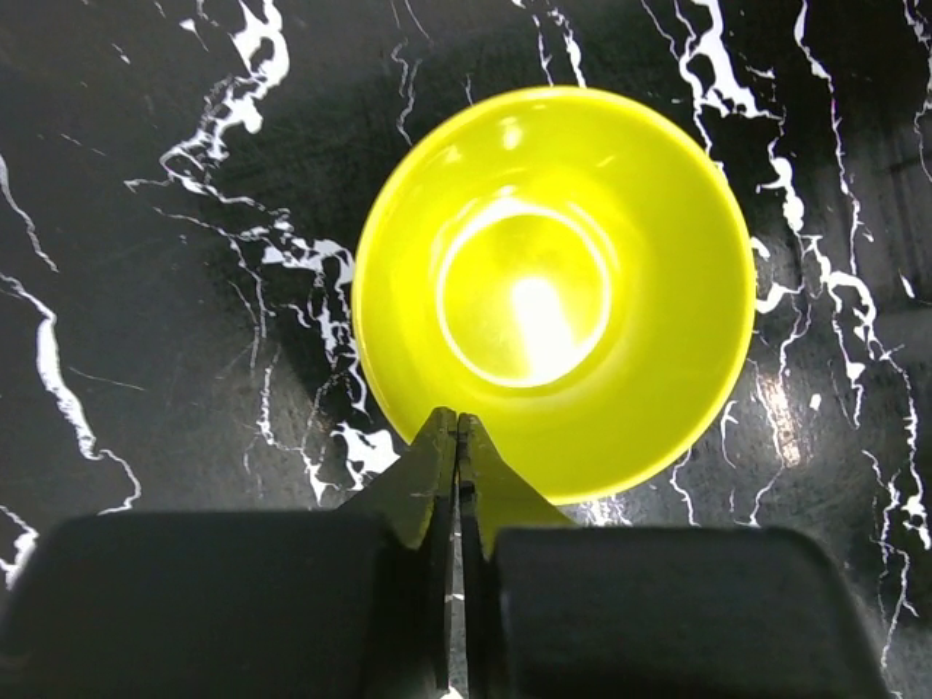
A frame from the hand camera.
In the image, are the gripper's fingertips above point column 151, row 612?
Yes.
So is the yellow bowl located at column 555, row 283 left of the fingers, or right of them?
It's right for the yellow bowl located at column 555, row 283.
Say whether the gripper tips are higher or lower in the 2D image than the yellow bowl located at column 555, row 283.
In the 2D image, the gripper tips appear lower than the yellow bowl located at column 555, row 283.
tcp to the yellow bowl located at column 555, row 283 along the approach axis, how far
0.062 m more.
